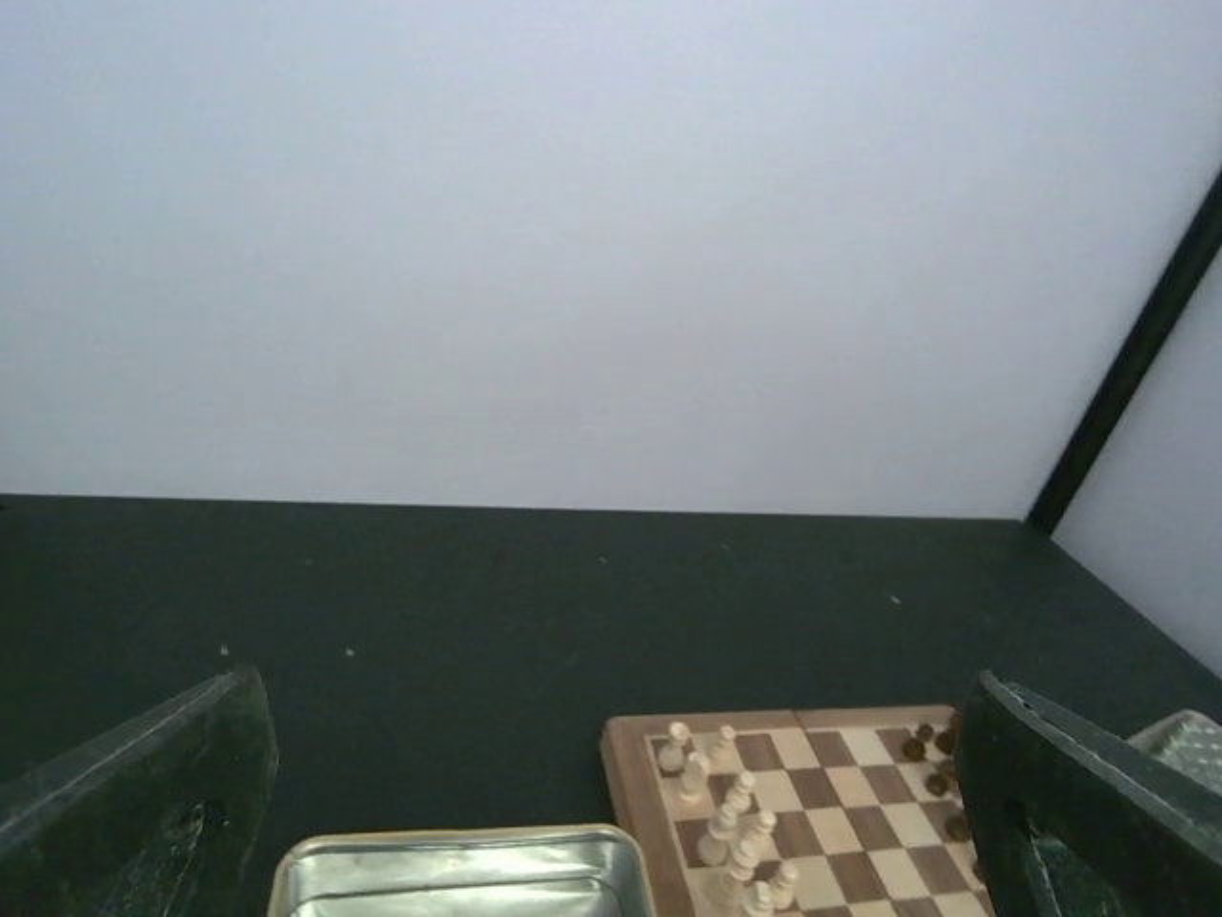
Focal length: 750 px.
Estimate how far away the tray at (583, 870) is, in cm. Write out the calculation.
Actual span ≈ 18.3 cm
Edge pixels: (277, 871), (642, 871)
Span in pixels = 642 − 277 = 365 px
Distance from the camera = focal length × actual span / span in pixels = 750 × 18.3 / 365 = 37.6 cm
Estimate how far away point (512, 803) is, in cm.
47.0
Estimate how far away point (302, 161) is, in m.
0.580
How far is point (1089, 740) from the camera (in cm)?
7.3
